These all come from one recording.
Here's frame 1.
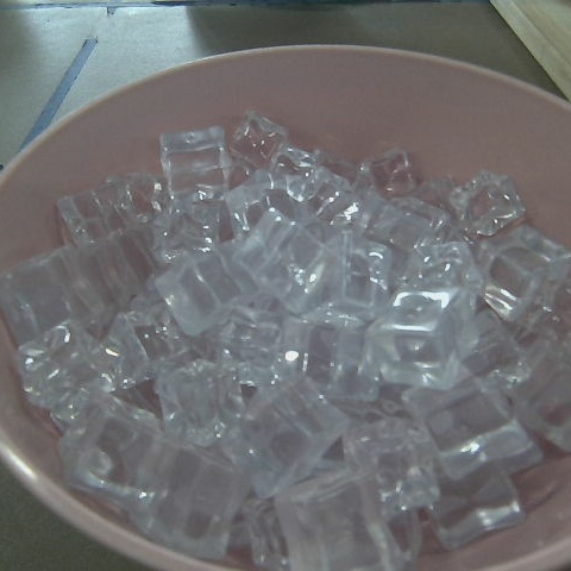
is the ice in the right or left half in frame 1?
Right
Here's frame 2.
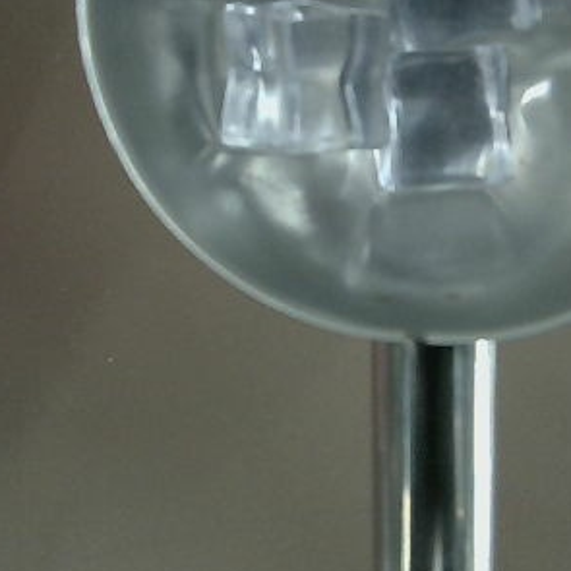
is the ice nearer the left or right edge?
Right
